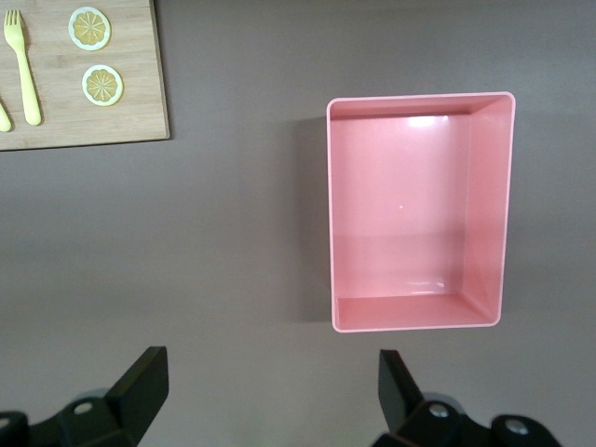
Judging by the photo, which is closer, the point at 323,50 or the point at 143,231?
the point at 323,50

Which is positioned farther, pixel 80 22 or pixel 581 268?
pixel 581 268

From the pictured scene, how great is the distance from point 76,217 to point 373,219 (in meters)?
0.486

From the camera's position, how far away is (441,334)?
622mm

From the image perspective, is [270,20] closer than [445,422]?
No

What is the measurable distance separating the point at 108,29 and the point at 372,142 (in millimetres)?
425

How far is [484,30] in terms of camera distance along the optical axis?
532 mm

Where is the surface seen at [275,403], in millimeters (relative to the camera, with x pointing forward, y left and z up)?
(649, 46, -324)

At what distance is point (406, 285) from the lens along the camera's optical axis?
0.607m

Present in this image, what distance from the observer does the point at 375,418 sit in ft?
2.143

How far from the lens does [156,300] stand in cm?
61.3

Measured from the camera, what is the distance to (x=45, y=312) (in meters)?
0.618

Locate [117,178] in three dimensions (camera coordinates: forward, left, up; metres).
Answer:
(0.575, 0.293, 0.075)

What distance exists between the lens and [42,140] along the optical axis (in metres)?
0.553

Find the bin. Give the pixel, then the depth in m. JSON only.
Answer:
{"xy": [489, 214], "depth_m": 0.523}

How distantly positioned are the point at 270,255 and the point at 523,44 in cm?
50.6

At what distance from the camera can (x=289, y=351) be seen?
2.068 ft

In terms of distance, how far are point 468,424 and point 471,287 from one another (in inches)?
20.96
